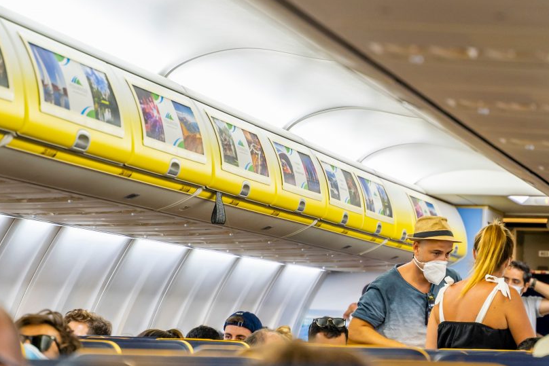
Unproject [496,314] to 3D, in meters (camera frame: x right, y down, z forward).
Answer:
(1.46, 0.86, 7.28)

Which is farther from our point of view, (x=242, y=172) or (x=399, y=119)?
(x=399, y=119)

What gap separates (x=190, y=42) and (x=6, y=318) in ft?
47.4

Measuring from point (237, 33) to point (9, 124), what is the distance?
19.8ft

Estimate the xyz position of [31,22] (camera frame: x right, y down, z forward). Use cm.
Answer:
(-288, -191, 1318)

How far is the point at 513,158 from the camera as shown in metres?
11.5

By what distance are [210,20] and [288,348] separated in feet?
43.6

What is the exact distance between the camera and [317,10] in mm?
6201

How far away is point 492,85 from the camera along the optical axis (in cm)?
797

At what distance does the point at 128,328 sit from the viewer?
25.0 metres

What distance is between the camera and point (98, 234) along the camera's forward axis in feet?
73.3

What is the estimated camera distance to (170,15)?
15.9 meters

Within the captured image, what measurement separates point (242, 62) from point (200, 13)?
2.79 m

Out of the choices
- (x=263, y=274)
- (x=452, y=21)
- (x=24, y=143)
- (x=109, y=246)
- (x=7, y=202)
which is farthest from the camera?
(x=263, y=274)

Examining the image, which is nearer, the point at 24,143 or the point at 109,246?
the point at 24,143

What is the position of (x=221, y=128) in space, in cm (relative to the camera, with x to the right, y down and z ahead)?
(-84, -87, 1772)

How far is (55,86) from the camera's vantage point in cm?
1289

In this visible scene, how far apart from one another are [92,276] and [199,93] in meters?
5.79

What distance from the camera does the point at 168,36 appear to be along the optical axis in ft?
54.7

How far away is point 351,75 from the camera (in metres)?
19.8

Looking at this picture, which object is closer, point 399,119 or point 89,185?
point 89,185

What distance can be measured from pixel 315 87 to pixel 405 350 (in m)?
15.5

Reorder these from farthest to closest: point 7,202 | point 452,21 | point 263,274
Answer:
point 263,274
point 7,202
point 452,21
